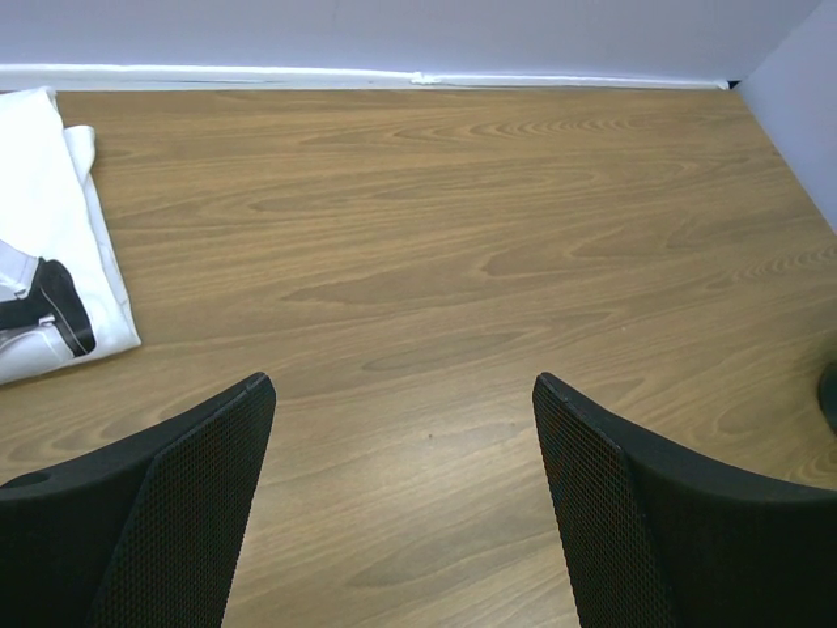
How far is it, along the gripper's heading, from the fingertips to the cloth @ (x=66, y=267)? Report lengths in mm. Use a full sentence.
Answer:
Along where the gripper points, the separation between its tips and the cloth @ (x=66, y=267) is 166 millimeters.
